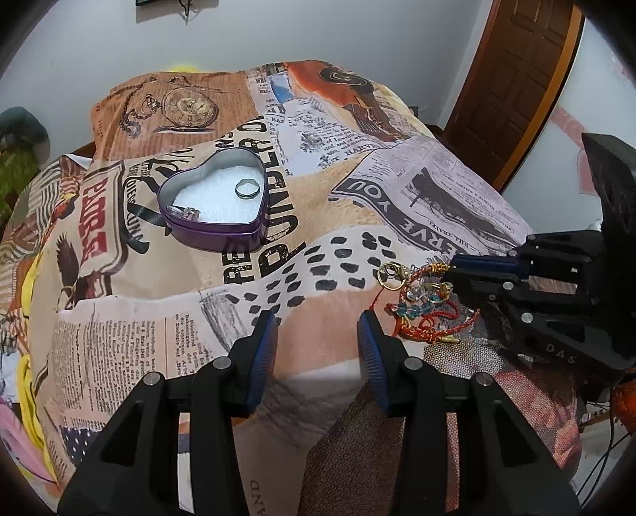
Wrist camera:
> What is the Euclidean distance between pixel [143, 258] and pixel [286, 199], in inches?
5.7 inches.
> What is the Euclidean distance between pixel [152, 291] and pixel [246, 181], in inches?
4.9 inches.
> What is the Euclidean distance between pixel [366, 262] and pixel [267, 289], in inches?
2.8 inches.
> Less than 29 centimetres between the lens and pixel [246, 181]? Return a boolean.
True
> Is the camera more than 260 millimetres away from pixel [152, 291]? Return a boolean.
False
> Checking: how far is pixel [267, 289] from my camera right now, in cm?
16.9 centimetres.
